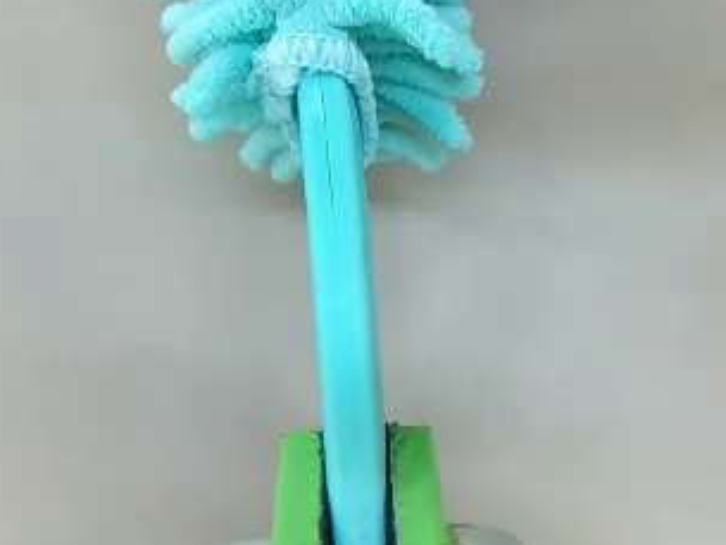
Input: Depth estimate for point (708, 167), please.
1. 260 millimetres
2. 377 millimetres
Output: 1. 260 millimetres
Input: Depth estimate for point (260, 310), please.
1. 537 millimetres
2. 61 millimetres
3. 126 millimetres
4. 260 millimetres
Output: 4. 260 millimetres
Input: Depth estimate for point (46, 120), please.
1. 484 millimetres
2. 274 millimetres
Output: 2. 274 millimetres
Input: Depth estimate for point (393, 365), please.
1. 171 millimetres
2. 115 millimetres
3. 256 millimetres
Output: 3. 256 millimetres
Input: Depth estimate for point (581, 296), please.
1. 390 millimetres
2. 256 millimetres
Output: 2. 256 millimetres
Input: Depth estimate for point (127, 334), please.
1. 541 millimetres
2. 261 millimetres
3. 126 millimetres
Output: 2. 261 millimetres
